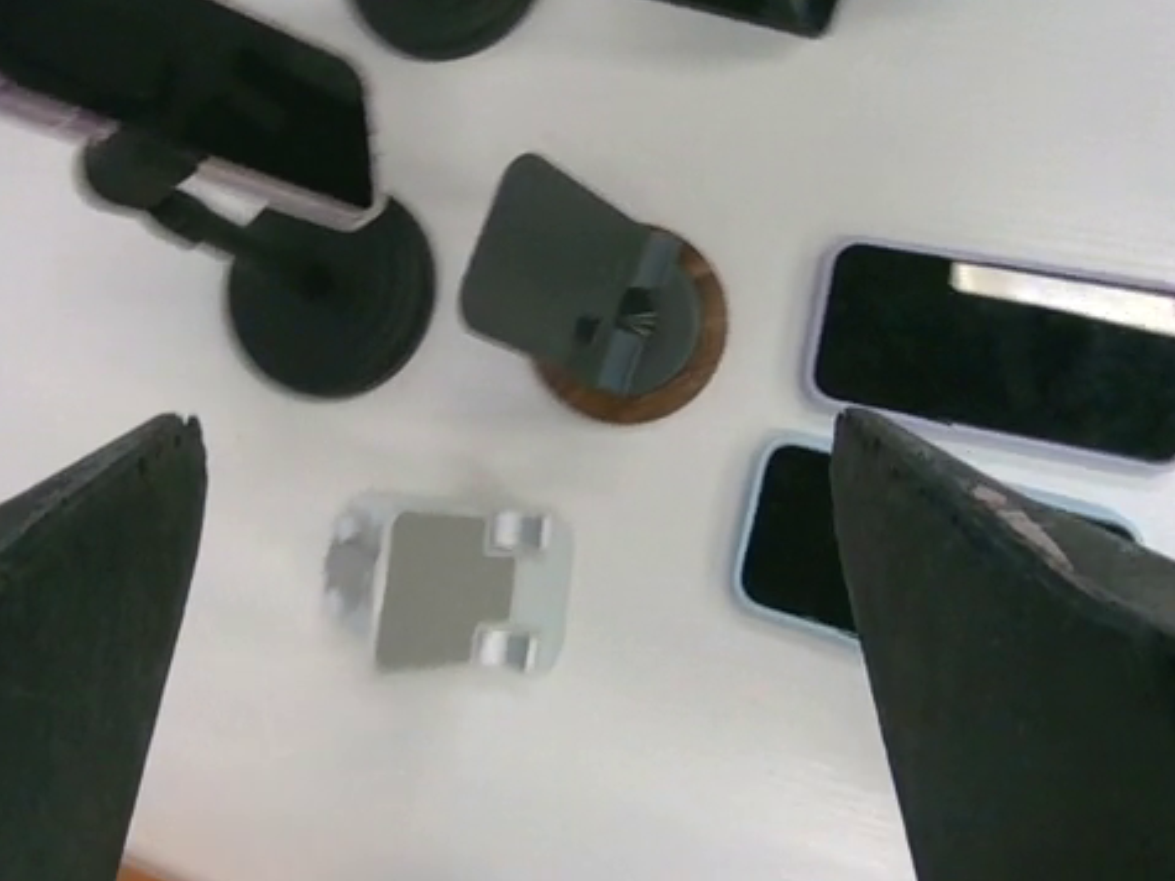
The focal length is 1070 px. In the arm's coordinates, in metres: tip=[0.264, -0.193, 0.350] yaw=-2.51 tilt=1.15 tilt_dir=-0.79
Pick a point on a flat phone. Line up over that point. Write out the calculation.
Flat phone: at (1003, 350)
Going straight down, the gripper lands at: (765, 520)
Error right in the picture ~ 0.099 m
Error up in the picture ~ 0.066 m
Picture right, in the arm's axes = (cos(yaw), sin(yaw)) = (cos(-2.51), sin(-2.51)) = (-0.807, -0.590)
Picture up, in the arm's axes = (-sin(yaw), cos(yaw)) = (0.590, -0.807)
Move = error right * picture right + error up * picture up = 0.099 * (-0.807, -0.590) + 0.066 * (0.590, -0.807) = (-0.041, -0.112) m
Target = tip + move = (0.264, -0.193) + (-0.041, -0.112) = (0.223, -0.305) m
Distance to move = sqrt((-0.041)**2 + (-0.112)**2) = 0.119 m
Already lined up (within 0.02 m)? 0.119 >= 0.02, so no
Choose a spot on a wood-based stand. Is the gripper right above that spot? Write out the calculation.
Wood-based stand: at (597, 308)
Going straight down, the gripper lands at: (765, 520)
Error right in the picture ~ -0.054 m
Error up in the picture ~ 0.080 m
Picture right, in the arm's axes = (cos(yaw), sin(yaw)) = (cos(-2.51), sin(-2.51)) = (-0.807, -0.590)
Picture up, in the arm's axes = (-sin(yaw), cos(yaw)) = (0.590, -0.807)
Move = error right * picture right + error up * picture up = -0.054 * (-0.807, -0.590) + 0.080 * (0.590, -0.807) = (0.091, -0.033) m
Target = tip + move = (0.264, -0.193) + (0.091, -0.033) = (0.355, -0.226) m
Distance to move = sqrt(0.091**2 + (-0.033)**2) = 0.097 m
Lined up (within 0.02 m)? 0.097 >= 0.02, so no
